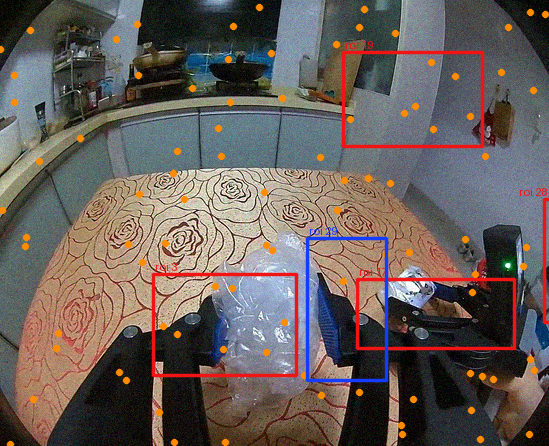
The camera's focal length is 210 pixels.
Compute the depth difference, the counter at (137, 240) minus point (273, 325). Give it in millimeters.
155 millimetres more distance.

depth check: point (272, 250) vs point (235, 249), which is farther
Point (235, 249) is more distant.

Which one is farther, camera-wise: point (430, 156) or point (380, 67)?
Point (430, 156) is farther.

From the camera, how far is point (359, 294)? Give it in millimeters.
The camera is 217 millimetres from point (359, 294).

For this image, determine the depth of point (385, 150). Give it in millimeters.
About 811 millimetres.

